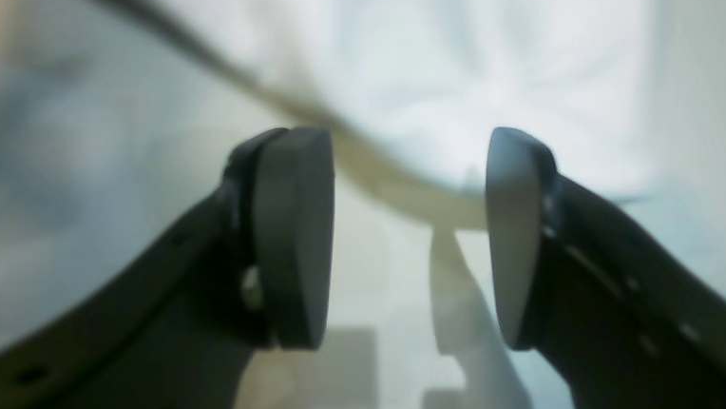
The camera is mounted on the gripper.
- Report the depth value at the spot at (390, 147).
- 18.0 cm.
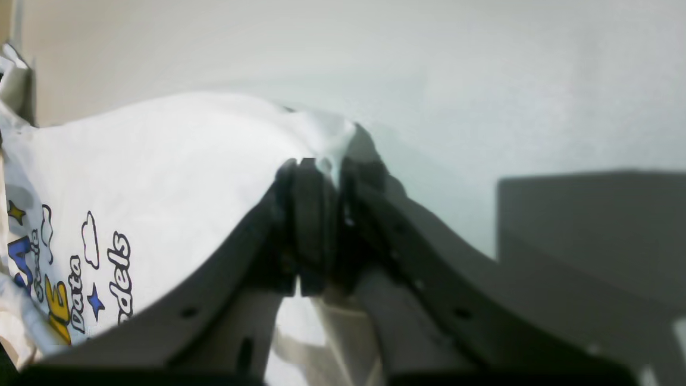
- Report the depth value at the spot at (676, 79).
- 7.4 cm.
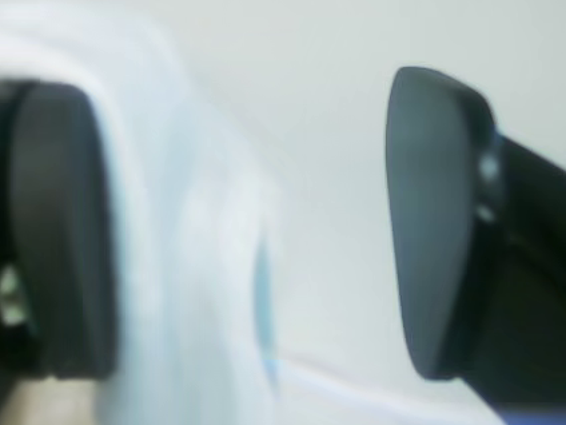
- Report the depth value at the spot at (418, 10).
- 35.7 cm.
